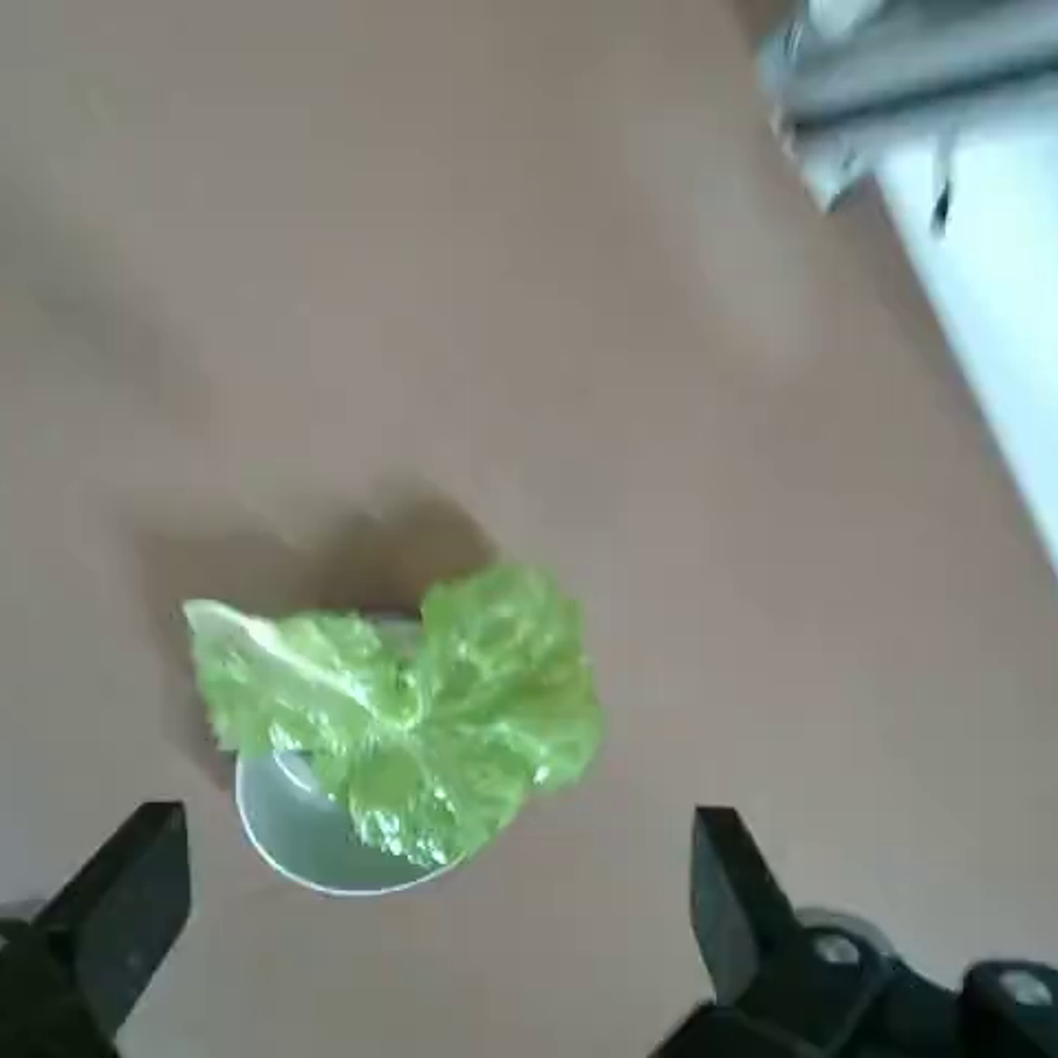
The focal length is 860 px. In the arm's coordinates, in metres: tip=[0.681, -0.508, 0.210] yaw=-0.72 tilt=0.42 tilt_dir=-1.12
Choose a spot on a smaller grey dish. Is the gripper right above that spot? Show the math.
Smaller grey dish: at (318, 834)
Spot straight below the gripper: (280, 531)
Gap right in the image ≈ 0.004 m
Gap up in the image ≈ -0.128 m
Image right, in the arm's axes = (cos(yaw), sin(yaw)) = (cos(-0.72), sin(-0.72)) = (0.752, -0.659)
Image up, in the arm's axes = (-sin(yaw), cos(yaw)) = (0.659, 0.752)
Move = gap right * image right + gap up * image up = 0.004 * (0.752, -0.659) + (-0.128) * (0.659, 0.752) = (-0.081, -0.099) m
New position = tip + move = (0.681, -0.508) + (-0.081, -0.099) = (0.600, -0.607) m
Distance to move = sqrt((-0.081)^2 + (-0.099)^2) = 0.128 m
Lined up (within 0.02 m)? 0.128 >= 0.02, so no
